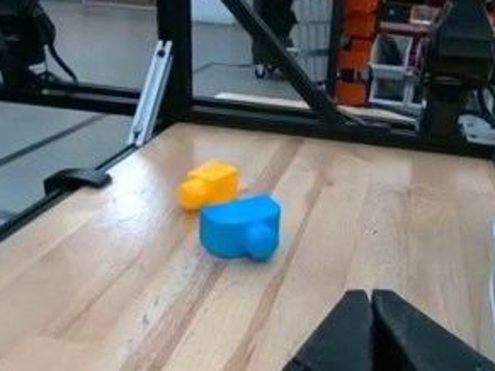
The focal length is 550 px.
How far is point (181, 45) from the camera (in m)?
0.73
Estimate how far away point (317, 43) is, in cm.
292.3
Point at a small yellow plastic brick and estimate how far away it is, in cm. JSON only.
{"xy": [210, 188], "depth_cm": 52.0}
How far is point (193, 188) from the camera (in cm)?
51.4
